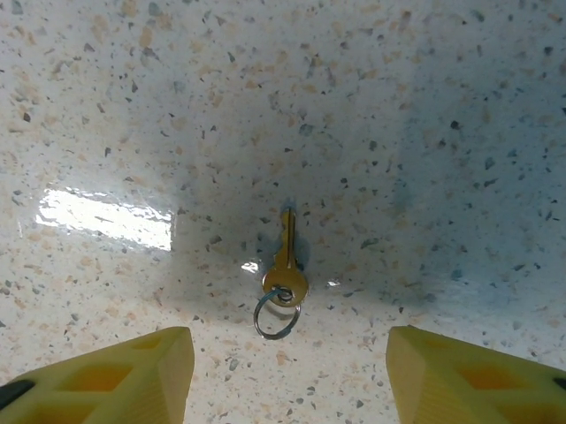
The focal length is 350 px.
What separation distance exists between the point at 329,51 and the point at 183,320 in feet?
0.292

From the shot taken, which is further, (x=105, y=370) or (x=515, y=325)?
(x=515, y=325)

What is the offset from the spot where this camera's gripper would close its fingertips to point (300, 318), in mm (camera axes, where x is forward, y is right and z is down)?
(16, 4, -2)

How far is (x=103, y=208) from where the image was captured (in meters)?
0.098

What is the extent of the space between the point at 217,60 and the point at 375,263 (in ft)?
0.228

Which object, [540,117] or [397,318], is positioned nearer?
[540,117]

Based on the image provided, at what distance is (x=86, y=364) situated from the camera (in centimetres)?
7.1

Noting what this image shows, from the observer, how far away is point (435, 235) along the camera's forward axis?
9.8 cm

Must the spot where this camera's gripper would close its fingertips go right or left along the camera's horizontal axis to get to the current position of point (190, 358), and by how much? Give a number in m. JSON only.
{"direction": "left", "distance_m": 0.027}

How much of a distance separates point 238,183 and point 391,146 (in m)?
0.042

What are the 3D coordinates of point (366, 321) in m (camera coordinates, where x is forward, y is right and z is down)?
(0.108, 0.026, 0.033)

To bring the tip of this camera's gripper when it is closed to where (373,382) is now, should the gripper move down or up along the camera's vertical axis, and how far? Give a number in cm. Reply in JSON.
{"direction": "down", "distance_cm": 2.2}

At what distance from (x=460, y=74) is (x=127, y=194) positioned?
0.092 metres

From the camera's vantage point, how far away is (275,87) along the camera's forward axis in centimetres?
8.6

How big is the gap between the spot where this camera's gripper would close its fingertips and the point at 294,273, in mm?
20

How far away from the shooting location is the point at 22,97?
88 millimetres

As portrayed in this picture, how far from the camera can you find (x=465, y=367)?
2.80 inches

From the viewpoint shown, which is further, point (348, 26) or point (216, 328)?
point (216, 328)

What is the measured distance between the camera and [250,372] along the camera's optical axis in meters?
0.117

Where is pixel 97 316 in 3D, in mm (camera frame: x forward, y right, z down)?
(111, -60, 33)

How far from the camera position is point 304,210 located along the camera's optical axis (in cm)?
9.6

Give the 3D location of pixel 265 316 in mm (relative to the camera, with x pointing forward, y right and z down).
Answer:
(109, -6, 32)

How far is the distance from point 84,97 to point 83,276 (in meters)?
0.054

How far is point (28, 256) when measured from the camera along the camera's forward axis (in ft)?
0.342

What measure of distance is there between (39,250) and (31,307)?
0.87 inches
